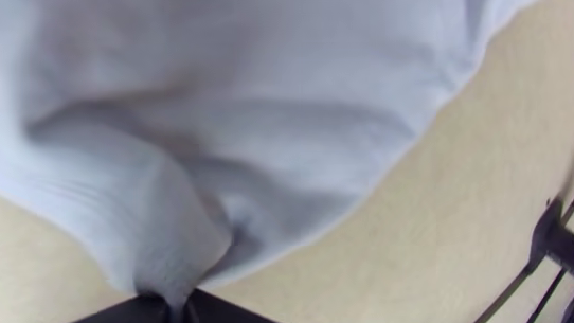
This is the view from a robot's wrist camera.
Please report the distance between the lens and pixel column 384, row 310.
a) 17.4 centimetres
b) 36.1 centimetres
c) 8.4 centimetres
a
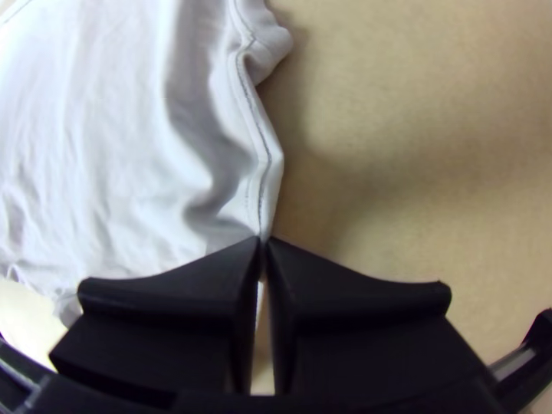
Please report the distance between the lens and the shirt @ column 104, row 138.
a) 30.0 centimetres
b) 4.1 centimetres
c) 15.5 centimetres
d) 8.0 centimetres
c
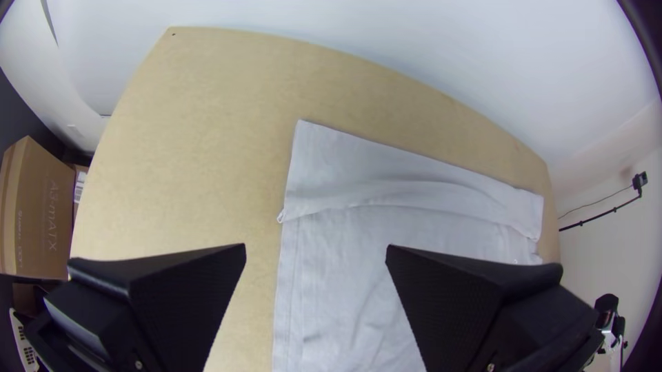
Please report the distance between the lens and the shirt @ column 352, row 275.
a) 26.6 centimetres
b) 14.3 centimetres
a
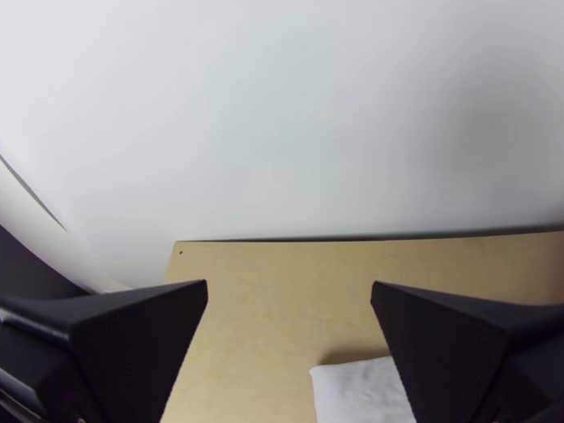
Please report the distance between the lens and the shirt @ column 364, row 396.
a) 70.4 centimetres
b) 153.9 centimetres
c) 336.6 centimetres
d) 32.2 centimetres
d
